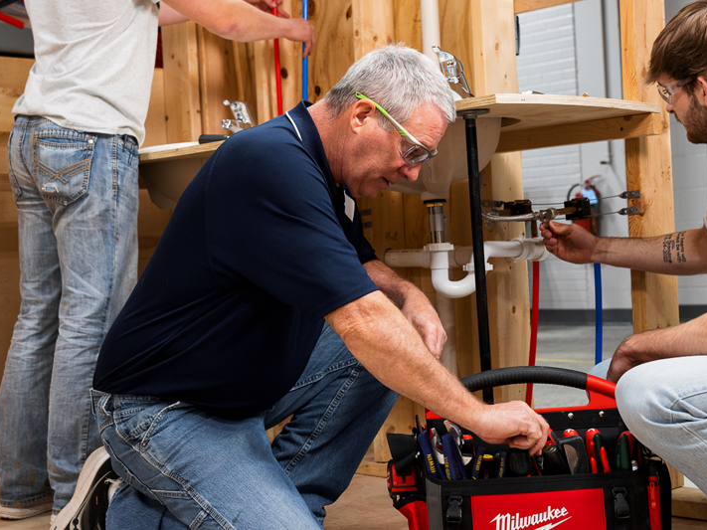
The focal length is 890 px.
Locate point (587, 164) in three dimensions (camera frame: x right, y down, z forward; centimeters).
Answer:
(201, -87, 782)

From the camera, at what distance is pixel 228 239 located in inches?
55.5

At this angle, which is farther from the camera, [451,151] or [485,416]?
[451,151]

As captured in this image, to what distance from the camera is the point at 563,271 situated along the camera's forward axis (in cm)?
808

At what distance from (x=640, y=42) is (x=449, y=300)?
0.82 meters

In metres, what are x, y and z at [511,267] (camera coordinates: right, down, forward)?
(0.45, 0.01, 2.57)

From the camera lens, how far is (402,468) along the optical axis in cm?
161

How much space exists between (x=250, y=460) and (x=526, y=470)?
1.53 ft

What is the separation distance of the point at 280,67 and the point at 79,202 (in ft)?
3.06

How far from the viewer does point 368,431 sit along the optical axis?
1839mm

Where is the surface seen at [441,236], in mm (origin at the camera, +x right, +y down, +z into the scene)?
(224, -74, 2281)

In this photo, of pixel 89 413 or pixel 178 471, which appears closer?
pixel 178 471

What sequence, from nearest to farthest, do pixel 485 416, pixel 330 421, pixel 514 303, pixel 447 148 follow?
1. pixel 485 416
2. pixel 330 421
3. pixel 447 148
4. pixel 514 303

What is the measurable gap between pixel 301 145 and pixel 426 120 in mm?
221

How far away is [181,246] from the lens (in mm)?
1492

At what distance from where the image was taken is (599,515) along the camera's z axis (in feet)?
4.89

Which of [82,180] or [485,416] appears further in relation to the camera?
[82,180]

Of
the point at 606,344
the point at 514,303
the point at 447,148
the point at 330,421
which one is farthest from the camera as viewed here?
the point at 606,344

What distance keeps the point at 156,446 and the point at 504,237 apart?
1.32 meters

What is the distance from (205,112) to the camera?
2.86 metres

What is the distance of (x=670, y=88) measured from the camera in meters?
1.70

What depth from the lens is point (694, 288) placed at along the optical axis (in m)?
7.48

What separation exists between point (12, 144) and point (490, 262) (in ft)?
4.41
